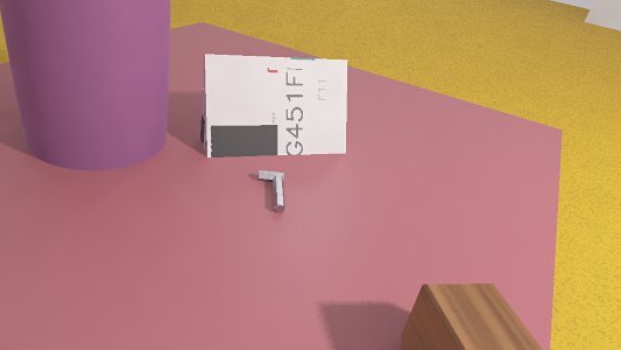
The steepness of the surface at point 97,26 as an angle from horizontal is 90 deg.
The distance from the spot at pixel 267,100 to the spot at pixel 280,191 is 71 mm.
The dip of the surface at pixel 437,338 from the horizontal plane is 90 deg.
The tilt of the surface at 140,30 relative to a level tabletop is 90 deg.
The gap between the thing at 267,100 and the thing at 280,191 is 25 mm.
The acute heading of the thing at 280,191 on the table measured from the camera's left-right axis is 85 deg.
